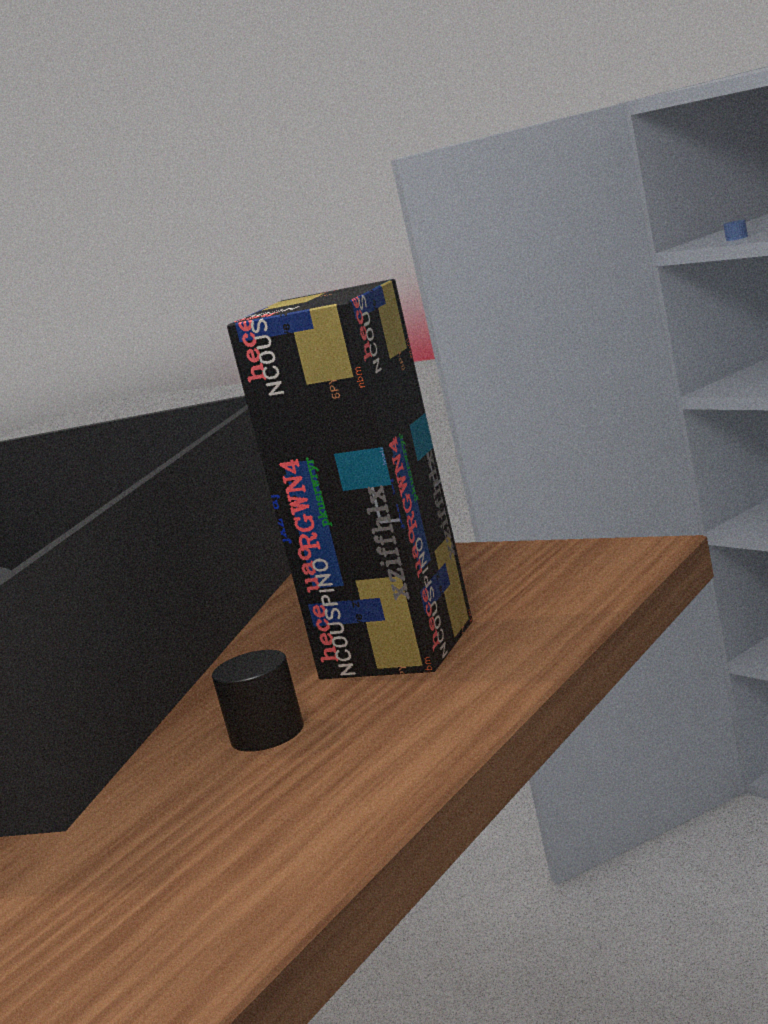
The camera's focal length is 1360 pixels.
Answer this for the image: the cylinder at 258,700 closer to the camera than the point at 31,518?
yes
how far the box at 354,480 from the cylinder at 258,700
0.122m
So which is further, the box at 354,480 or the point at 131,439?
the point at 131,439
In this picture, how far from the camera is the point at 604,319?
1.603m
